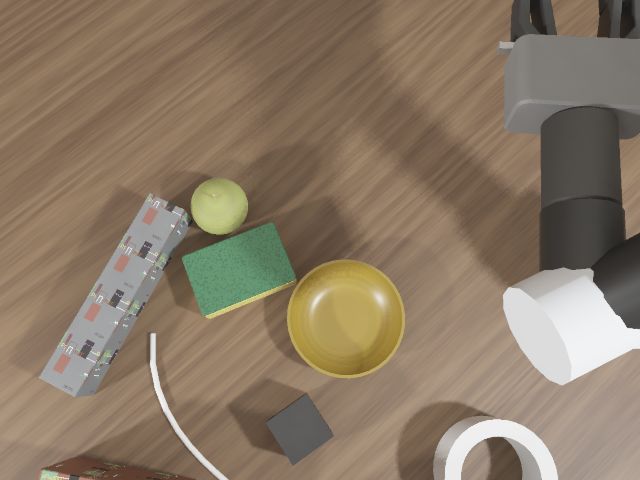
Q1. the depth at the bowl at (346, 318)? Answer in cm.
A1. 58.7

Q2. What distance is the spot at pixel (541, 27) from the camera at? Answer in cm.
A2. 42.5

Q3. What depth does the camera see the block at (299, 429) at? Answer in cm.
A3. 51.9

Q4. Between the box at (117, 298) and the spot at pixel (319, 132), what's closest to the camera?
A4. box at (117, 298)

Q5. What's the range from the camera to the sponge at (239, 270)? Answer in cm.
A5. 56.6

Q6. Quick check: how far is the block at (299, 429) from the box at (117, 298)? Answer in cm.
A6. 21.9

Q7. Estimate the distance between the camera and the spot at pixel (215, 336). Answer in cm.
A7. 58.3

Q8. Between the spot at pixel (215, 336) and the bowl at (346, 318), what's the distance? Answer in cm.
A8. 14.1

